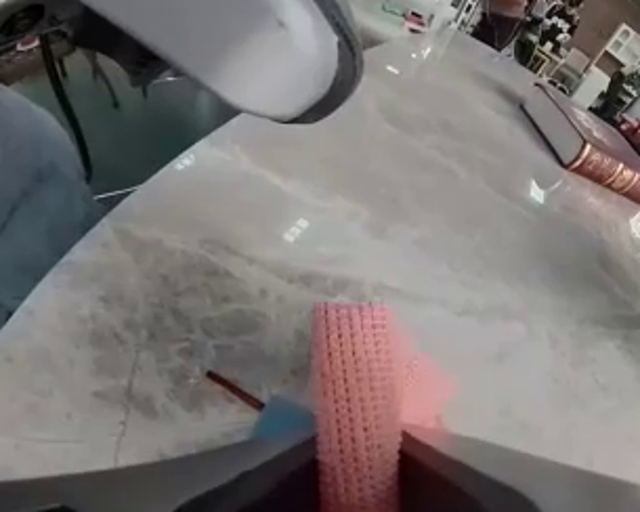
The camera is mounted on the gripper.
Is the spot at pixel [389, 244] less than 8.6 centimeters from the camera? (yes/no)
no
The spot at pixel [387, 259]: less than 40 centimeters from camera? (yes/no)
yes
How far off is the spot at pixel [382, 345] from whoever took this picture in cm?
8.0 centimeters
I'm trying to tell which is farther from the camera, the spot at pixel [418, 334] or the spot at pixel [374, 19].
the spot at pixel [374, 19]
